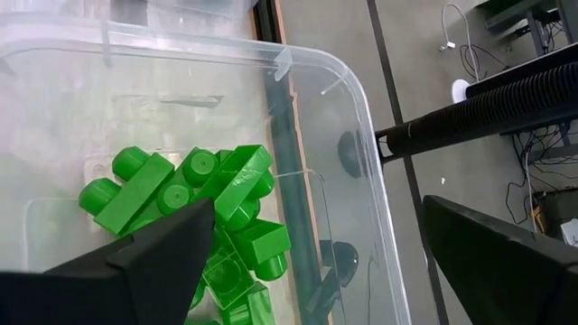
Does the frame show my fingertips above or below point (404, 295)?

In the frame, the fingertips are above point (404, 295).

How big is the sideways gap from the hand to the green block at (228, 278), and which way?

It's 2.2in to the left.

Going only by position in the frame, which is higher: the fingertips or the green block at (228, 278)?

In the frame, the fingertips appear higher than the green block at (228, 278).

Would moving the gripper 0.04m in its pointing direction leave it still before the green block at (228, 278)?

yep

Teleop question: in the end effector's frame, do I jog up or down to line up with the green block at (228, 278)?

It's down in the gripper's frame.

